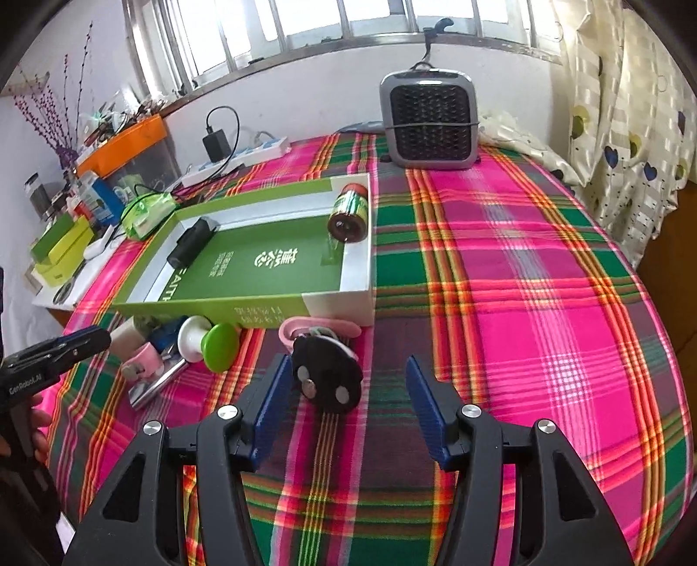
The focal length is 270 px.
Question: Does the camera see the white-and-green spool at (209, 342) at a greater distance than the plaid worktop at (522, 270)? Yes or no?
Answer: No

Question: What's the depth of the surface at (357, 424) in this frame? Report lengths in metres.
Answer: 0.129 metres

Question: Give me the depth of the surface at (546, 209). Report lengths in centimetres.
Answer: 22.0 centimetres

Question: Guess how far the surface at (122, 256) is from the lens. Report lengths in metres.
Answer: 0.346 metres

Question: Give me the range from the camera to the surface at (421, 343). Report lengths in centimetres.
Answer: 15.4 centimetres

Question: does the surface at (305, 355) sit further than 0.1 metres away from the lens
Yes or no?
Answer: Yes

